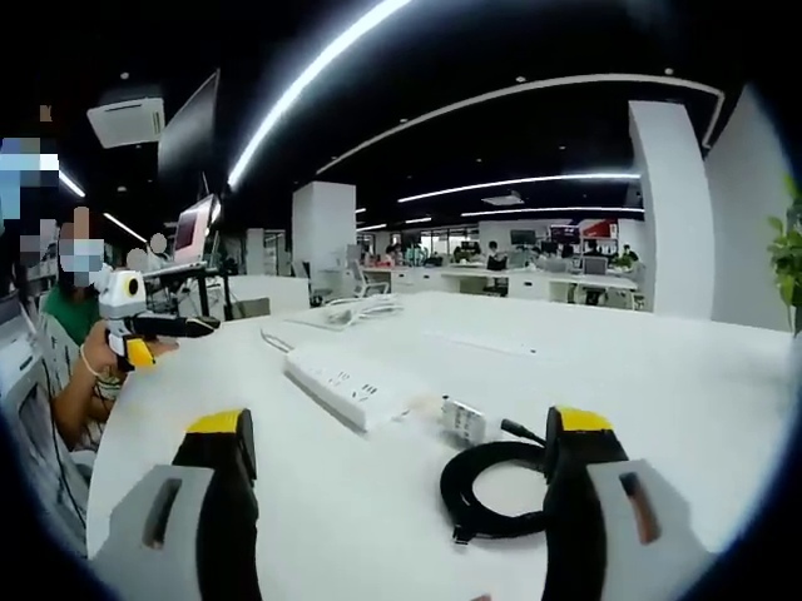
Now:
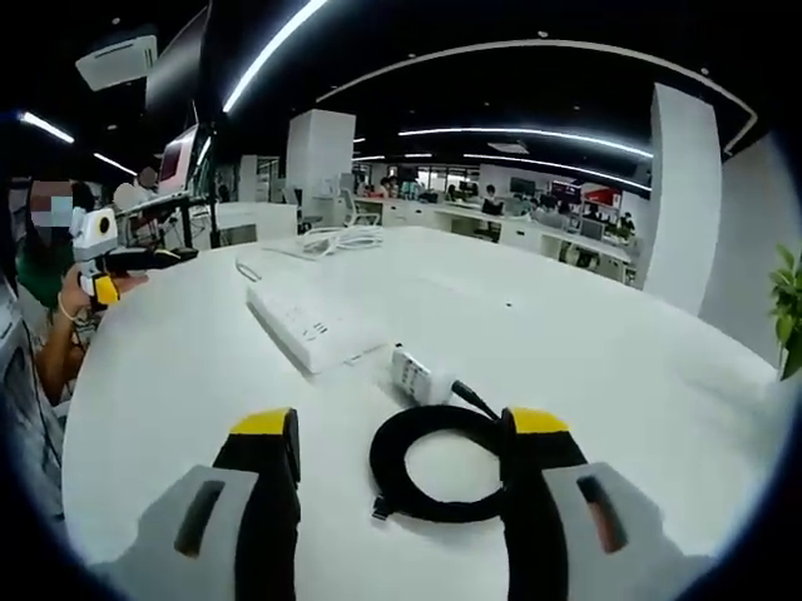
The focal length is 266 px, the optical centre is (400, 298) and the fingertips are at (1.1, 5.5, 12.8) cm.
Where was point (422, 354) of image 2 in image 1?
[472, 401]
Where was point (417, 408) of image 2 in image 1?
[474, 448]
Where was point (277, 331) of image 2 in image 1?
[322, 396]
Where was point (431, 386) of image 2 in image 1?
[485, 426]
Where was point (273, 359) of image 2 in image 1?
[323, 422]
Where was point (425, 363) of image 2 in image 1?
[475, 408]
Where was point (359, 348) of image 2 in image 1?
[406, 405]
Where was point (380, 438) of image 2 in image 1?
[446, 478]
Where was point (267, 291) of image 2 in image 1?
[302, 359]
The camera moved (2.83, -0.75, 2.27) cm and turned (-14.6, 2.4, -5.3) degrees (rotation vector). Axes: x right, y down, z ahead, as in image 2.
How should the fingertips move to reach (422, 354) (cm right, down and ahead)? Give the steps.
In image 1: (472, 401)
Lens distortion: too large to triangulate
Depth by eye: about 20.8 cm
Right of the camera = (x - centre x) * depth / focal length = (422 - 400) * 20.8 / 266 = 1.7 cm
Down from the camera = (y - centre y) * depth / focal length = (354 - 298) * 20.8 / 266 = 4.4 cm
Offset = (right, down, depth) - fingertips = (1.7, 4.4, 20.8) - (1.1, 5.5, 12.8) = (0.6, -1.1, 8.0) cm
Between the fingers? no
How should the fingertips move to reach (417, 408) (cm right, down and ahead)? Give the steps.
In image 1: (474, 448)
Lens distortion: too large to triangulate
Depth by eye: about 17.8 cm
Right of the camera: about 1.3 cm
Down from the camera: about 7.9 cm
Offset = (right, down, depth) - fingertips = (1.3, 7.9, 17.8) - (1.1, 5.5, 12.8) = (0.2, 2.4, 5.0) cm
Between the fingers? no
